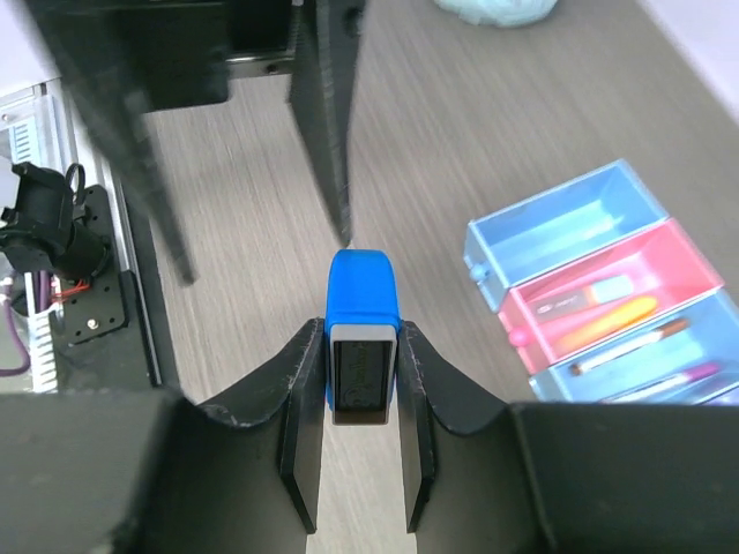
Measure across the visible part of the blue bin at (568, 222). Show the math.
Real span ≈ 18.3 cm
Edges: (470, 274), (639, 181)
Apparent span = √((639 − 470)² + (274 − 181)²) = 193 px
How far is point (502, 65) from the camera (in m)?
0.584
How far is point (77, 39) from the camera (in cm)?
12.5
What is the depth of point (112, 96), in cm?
13.4
